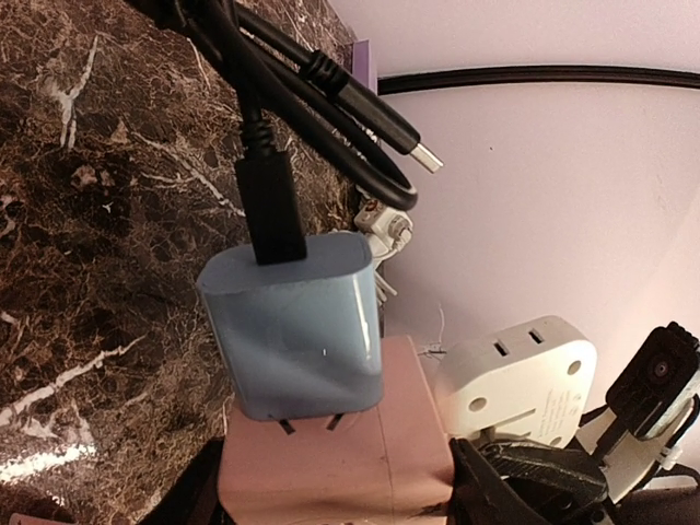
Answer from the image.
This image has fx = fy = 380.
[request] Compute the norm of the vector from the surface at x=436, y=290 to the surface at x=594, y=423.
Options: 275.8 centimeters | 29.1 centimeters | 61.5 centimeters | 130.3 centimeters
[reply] 61.5 centimeters
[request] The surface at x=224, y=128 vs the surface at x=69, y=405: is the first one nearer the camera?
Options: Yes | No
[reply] No
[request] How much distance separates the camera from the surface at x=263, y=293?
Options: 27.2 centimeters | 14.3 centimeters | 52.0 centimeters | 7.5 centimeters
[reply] 7.5 centimeters
